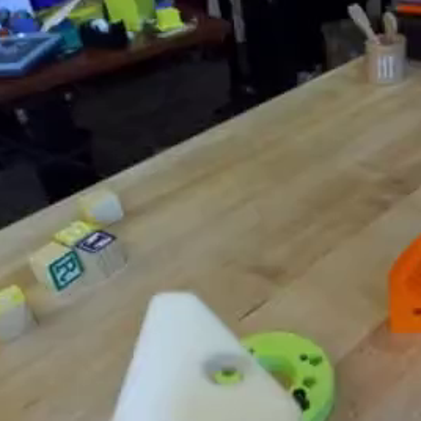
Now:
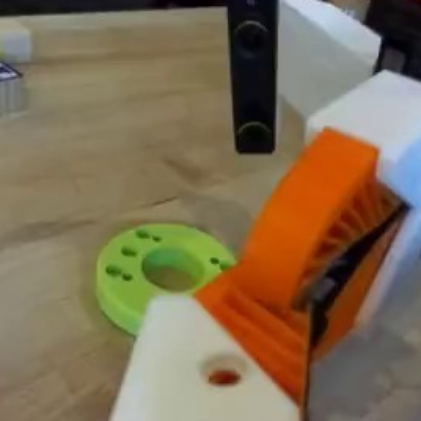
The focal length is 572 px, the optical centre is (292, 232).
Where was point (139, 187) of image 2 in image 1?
[229, 304]
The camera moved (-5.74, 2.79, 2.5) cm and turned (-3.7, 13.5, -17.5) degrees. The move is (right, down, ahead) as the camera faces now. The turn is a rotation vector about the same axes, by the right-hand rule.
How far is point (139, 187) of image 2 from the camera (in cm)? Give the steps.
Match in image 1: (229, 304)
Lens distortion: small
Without the rotation = (229, 304) rotated by (3.7, -13.5, 17.5) degrees = (74, 226)
Shift in x = 74 - 139 = -65 px
Pixels from centre = 74 - 292 = -218 px
Depth = (focal length · move right - pixels from centre · move ahead) / shift = (572 · (-5.74) - (-218) · 2.5) / (-65) = (-3283.28 - (-545)) / (-65) = -2738.28 / (-65) = 42.1 cm
